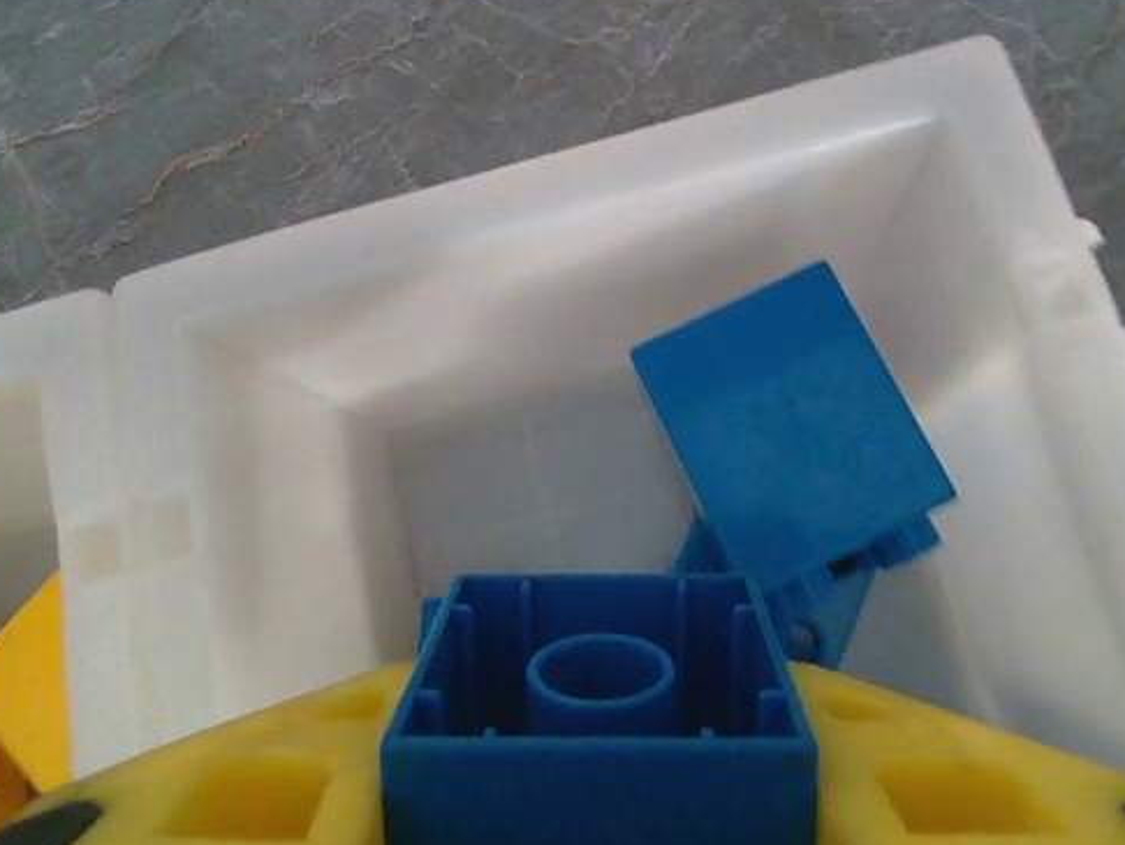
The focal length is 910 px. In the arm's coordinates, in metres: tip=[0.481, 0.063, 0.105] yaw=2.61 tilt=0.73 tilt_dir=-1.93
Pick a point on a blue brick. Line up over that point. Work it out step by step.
Blue brick: at (598, 792)
Where the gripper would land: (610, 707)
Gap right in the picture ≈ 0.003 m
Gap up in the picture ≈ -0.004 m
Picture right, in the arm's axes = (cos(yaw), sin(yaw)) = (cos(2.61), sin(2.61)) = (-0.862, 0.507)
Picture up, in the arm's axes = (-sin(yaw), cos(yaw)) = (-0.507, -0.862)
Move = gap right × picture right + gap up × picture up = 0.003 × (-0.862, 0.507) + (-0.004) × (-0.507, -0.862) = (-0.001, 0.005) m
Goal = tip + move = (0.481, 0.063) + (-0.001, 0.005) = (0.480, 0.068) m
Length of the move = √((-0.001)² + 0.005²) = 0.005 m
Lined up before the move (within 0.02 m)? 0.005 < 0.02, so yes
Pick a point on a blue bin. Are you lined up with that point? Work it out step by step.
Blue bin: at (621, 283)
Where the gripper would land: (610, 707)
Gap right in the picture ≈ -0.003 m
Gap up in the picture ≈ 0.056 m
Picture right, in the arm's axes = (cos(yaw), sin(yaw)) = (cos(2.61), sin(2.61)) = (-0.862, 0.507)
Picture up, in the arm's axes = (-sin(yaw), cos(yaw)) = (-0.507, -0.862)
Move = gap right × picture right + gap up × picture up = -0.003 × (-0.862, 0.507) + 0.056 × (-0.507, -0.862) = (-0.026, -0.050) m
Goal = tip + move = (0.481, 0.063) + (-0.026, -0.050) = (0.455, 0.013) m
Length of the move = √((-0.026)² + (-0.050)²) = 0.056 m
Lined up (within 0.02 m)? 0.056 ≥ 0.02, so no
